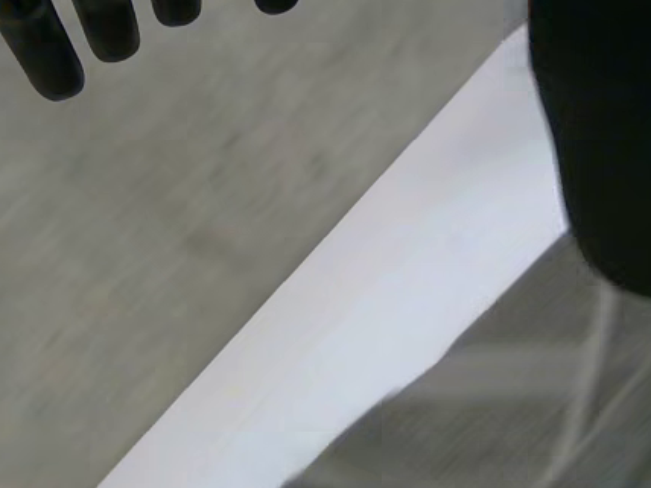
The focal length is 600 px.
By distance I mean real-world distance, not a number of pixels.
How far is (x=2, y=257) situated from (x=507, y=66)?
666 mm

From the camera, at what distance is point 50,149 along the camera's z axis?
1.961 feet

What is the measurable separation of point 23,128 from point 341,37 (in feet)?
1.362

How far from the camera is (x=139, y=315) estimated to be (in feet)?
2.100

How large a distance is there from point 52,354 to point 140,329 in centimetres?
9.2

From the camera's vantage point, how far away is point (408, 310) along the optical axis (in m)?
0.478

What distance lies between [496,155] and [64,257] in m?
0.451

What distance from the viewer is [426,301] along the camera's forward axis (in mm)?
470

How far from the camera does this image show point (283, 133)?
0.736m

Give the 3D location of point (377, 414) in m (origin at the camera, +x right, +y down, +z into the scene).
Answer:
(0.034, 0.112, 0.401)

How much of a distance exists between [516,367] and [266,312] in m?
0.373

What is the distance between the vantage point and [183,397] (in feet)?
2.123

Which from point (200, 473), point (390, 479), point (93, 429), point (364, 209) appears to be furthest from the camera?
point (364, 209)

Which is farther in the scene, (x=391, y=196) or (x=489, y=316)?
(x=391, y=196)

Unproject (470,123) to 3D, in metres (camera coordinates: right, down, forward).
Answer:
(0.174, -0.145, 0.727)

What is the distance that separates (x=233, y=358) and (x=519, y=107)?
41.5cm

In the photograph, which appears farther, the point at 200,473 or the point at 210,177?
the point at 210,177

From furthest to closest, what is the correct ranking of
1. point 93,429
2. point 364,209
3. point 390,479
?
point 364,209 > point 93,429 > point 390,479

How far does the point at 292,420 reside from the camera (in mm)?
463

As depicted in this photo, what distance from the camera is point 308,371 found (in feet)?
1.664

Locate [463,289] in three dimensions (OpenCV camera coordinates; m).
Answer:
(0.101, 0.033, 0.451)

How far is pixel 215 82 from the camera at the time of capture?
69.2 cm

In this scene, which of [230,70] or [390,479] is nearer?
[390,479]
